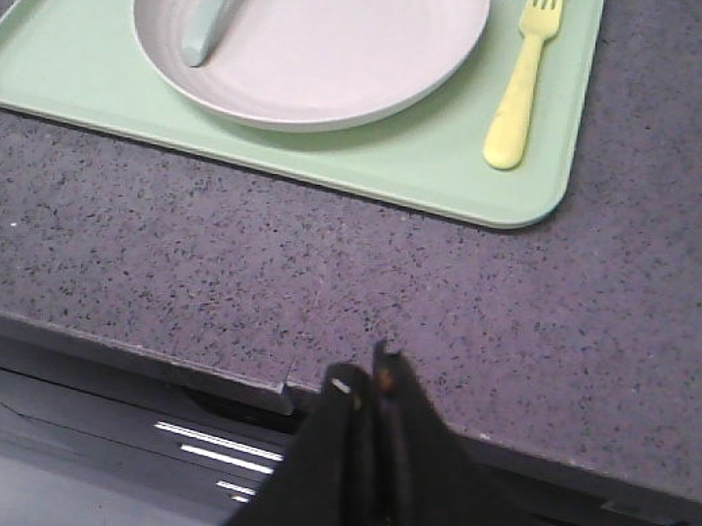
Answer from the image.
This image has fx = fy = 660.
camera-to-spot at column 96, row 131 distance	40.6 cm
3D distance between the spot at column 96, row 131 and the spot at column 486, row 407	28.0 cm
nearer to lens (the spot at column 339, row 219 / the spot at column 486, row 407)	The spot at column 486, row 407
